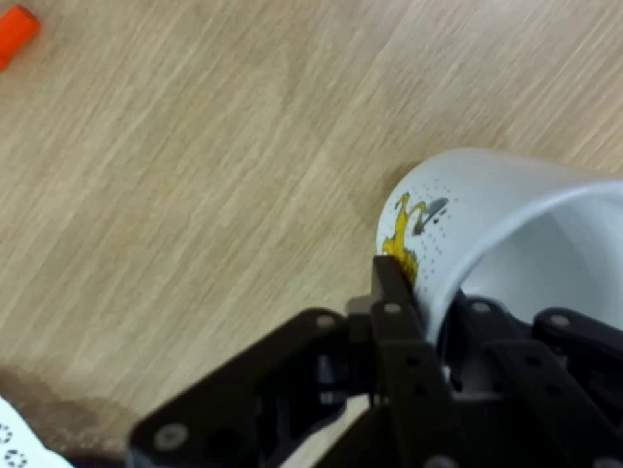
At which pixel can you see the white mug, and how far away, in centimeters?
[485,195], 14.1 centimeters

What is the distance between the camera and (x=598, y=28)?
0.690 ft

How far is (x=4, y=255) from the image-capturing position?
0.747 feet

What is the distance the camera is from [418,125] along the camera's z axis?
0.721 feet

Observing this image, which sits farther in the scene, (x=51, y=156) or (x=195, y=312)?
(x=195, y=312)

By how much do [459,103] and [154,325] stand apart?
183 mm

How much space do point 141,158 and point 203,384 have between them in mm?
148

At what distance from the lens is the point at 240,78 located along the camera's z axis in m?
0.211

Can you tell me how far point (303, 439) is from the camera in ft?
0.377

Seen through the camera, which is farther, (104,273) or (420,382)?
(104,273)

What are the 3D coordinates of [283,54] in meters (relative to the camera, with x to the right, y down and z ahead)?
(-0.012, -0.079, 0.209)

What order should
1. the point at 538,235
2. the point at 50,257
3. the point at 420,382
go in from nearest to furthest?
the point at 420,382, the point at 538,235, the point at 50,257

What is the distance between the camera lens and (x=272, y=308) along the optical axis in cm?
24.2

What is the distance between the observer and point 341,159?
0.223 metres

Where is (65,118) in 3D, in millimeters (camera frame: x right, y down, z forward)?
(-108, -51, 213)

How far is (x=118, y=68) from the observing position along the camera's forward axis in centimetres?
20.8

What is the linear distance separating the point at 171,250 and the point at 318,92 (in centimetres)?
10.2

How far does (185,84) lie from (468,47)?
0.127 metres
